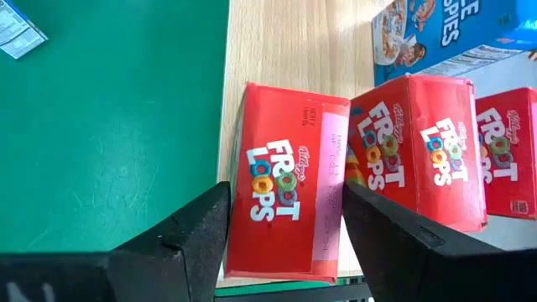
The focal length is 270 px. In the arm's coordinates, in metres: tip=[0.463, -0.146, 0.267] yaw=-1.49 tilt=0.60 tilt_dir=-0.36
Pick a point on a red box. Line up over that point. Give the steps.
Red box: at (506, 109)
Going straight down, the gripper lands at: (293, 195)
Offset right in the picture ≈ 0.134 m
Offset up in the picture ≈ 0.049 m
Picture right, in the arm's axes = (cos(yaw), sin(yaw)) = (cos(-1.49), sin(-1.49)) = (0.081, -0.997)
Picture up, in the arm's axes = (-sin(yaw), cos(yaw)) = (0.997, 0.081)
Move = offset right × picture right + offset up × picture up = 0.134 × (0.081, -0.997) + 0.049 × (0.997, 0.081) = (0.060, -0.130) m
Target = tip + move = (0.463, -0.146) + (0.060, -0.130) = (0.523, -0.276) m
Length of the move = √(0.060² + (-0.130)²) = 0.143 m
Lined up before moving (within 0.02 m)? 0.143 ≥ 0.02, so no
